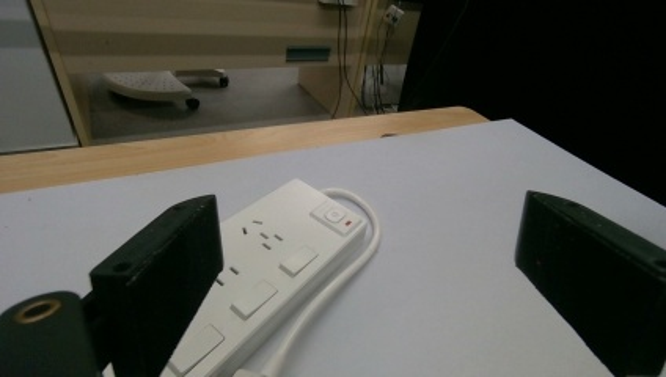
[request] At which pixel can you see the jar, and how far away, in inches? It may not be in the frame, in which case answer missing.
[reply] missing
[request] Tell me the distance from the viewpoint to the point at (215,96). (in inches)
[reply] 74.2 inches
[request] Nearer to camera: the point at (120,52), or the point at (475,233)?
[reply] the point at (475,233)
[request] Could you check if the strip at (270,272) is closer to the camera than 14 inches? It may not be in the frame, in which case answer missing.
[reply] yes
